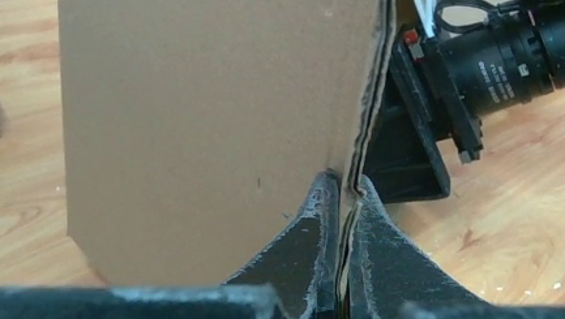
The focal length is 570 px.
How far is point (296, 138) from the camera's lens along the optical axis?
6.24 inches

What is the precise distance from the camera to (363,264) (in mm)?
87

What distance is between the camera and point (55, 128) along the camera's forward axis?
46.5 centimetres

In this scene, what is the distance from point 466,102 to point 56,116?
323mm

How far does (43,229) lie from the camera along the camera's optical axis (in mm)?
394

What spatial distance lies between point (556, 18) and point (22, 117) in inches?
15.77

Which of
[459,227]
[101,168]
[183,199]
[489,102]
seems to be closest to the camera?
[183,199]

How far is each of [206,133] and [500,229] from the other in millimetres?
313

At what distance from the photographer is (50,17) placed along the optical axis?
0.577m

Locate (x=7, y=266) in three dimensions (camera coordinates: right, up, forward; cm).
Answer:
(-16.8, -6.5, 37.3)

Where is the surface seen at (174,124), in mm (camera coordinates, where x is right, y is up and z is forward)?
(-39, 13, 213)

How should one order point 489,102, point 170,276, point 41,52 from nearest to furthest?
point 170,276, point 489,102, point 41,52

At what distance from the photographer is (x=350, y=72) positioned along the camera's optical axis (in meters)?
0.136

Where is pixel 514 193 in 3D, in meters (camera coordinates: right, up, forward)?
(0.197, -0.029, 0.461)

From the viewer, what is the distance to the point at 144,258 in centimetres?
27.6

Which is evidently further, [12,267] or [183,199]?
[12,267]

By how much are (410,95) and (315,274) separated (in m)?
0.257

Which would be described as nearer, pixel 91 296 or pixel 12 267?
pixel 91 296

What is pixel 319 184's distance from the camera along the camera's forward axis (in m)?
0.131

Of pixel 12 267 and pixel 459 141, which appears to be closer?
pixel 459 141

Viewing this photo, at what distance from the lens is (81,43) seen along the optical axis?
25.3 centimetres

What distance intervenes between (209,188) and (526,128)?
42.1 centimetres
